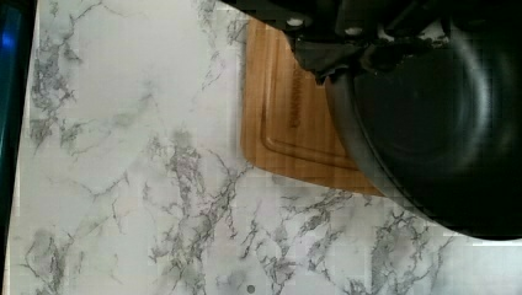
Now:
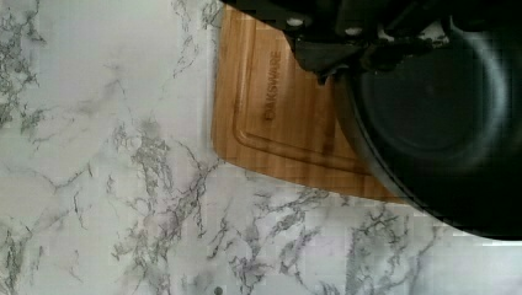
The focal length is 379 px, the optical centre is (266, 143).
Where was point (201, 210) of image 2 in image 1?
[232, 213]
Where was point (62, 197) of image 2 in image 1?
[100, 204]
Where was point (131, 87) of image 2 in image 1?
[163, 101]
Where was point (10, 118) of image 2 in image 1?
[50, 132]
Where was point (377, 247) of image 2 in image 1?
[399, 244]
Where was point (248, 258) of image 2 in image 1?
[277, 257]
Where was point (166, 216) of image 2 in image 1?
[200, 220]
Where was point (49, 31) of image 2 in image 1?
[84, 50]
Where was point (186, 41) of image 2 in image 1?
[213, 56]
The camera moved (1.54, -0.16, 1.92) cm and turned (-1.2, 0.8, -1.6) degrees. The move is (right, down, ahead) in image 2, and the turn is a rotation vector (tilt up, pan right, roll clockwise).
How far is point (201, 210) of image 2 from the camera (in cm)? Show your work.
Same point in image 1: (232, 213)
Lens distortion: small
Corrected for the turn = (232, 213) rotated by (1.2, -0.8, 1.6) degrees = (225, 204)
Parallax in x = 225 - 201 = 24 px
Pixels from centre = 225 - 266 = -41 px
Depth = (focal length * move right - pixels from centre * move ahead) / parallax = (379 * 1.54 - (-41) * 1.92) / 24 = (583.66 - (-78.72)) / 24 = 662.38 / 24 = 27.6 cm
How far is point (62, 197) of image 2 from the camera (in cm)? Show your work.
Same point in image 1: (100, 204)
Lens distortion: small
Corrected for the turn = (100, 204) rotated by (1.2, -0.8, 1.6) degrees = (93, 191)
Parallax in x = 93 - 62 = 31 px
Pixels from centre = 93 - 266 = -173 px
Depth = (focal length * move right - pixels from centre * move ahead) / parallax = (379 * 1.54 - (-173) * 1.92) / 31 = (583.66 - (-332.16)) / 31 = 915.82 / 31 = 29.5 cm
